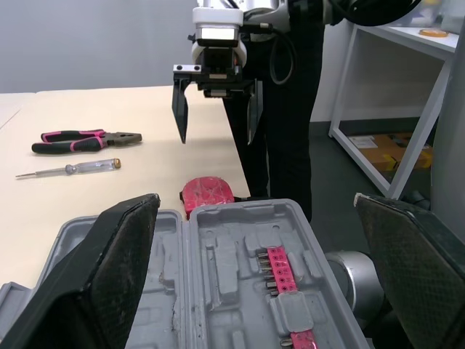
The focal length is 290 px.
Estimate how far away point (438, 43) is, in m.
0.93
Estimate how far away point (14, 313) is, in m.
0.21
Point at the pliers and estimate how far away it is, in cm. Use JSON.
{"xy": [60, 142], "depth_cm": 44.5}
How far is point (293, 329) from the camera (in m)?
0.21
